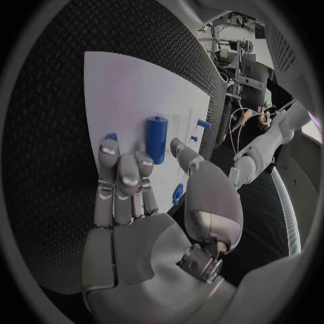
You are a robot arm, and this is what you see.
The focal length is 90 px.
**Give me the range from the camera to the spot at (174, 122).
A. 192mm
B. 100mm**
A. 192mm

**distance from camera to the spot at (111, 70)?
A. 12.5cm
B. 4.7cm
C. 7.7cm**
C. 7.7cm

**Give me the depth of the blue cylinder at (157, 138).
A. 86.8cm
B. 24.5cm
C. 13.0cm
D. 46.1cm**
C. 13.0cm

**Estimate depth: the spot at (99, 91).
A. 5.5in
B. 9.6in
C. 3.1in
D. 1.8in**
C. 3.1in

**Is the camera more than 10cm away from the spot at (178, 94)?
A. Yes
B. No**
A. Yes

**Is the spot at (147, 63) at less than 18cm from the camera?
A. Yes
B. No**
A. Yes

